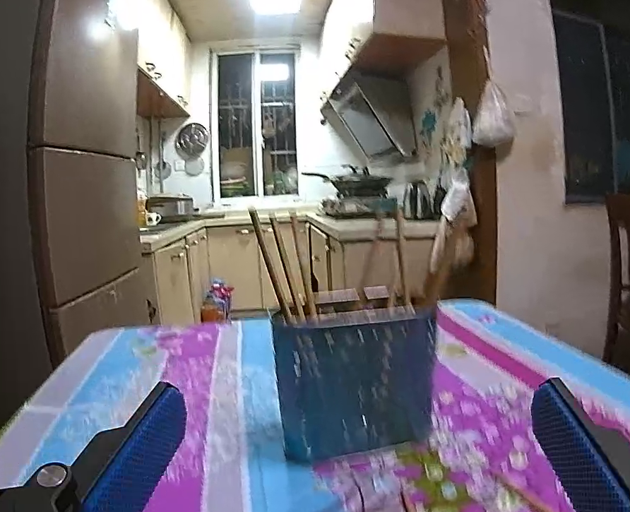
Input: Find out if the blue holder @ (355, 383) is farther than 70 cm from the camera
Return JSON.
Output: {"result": false}
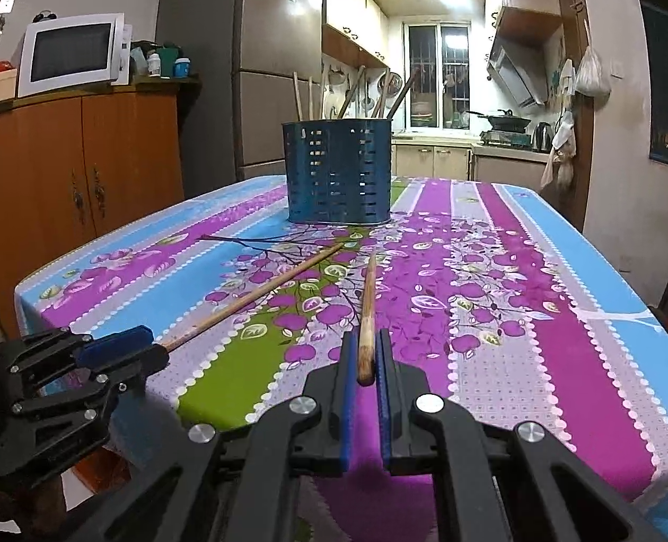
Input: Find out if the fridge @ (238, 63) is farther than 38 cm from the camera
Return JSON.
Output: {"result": true}
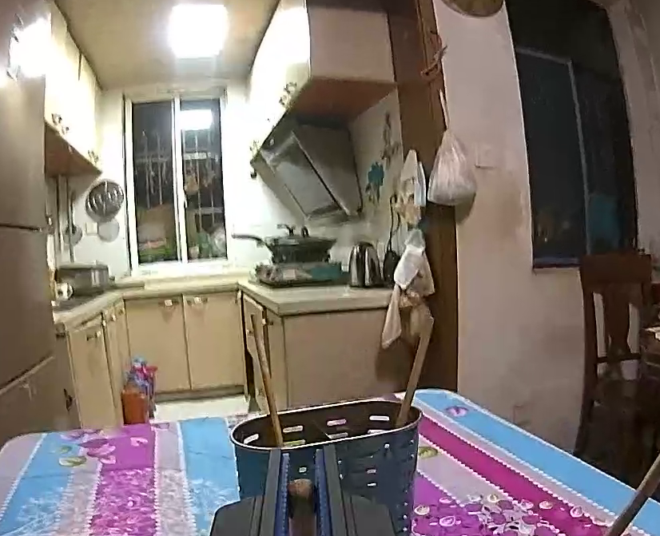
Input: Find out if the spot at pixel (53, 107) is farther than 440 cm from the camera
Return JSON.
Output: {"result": false}
